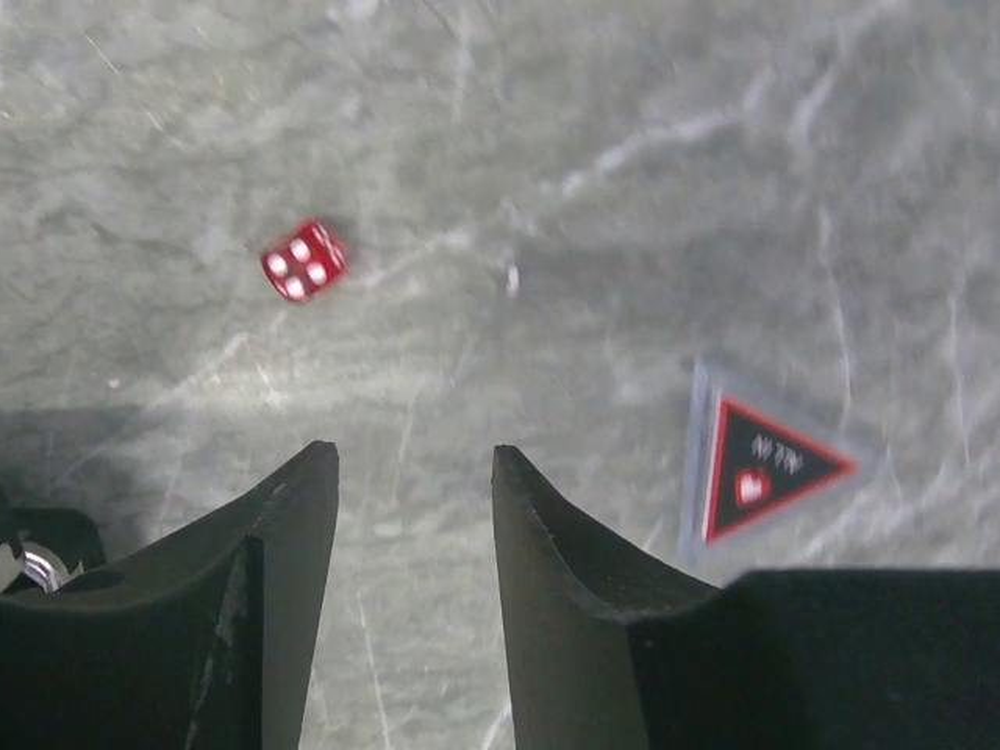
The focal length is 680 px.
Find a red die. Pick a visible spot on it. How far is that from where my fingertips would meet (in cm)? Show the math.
Where the fingertips would meet: at (411, 457), depth ≈ 14.9 cm
Red die: at (302, 261), depth ≈ 18.2 cm
Ahead = object depth - fingertip depth = 18.2 - 14.9 = 3.3 cm
Right of the fingertips ≈ -3.1 cm
Down from the fingertips ≈ -4.8 cm
Distance = √(ahead² + right² + down²) = √(3.3² + (-3.1)² + (-4.8)²) = 6.6 cm
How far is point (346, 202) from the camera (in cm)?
19.4
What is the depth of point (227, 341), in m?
0.209
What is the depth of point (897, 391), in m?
0.213
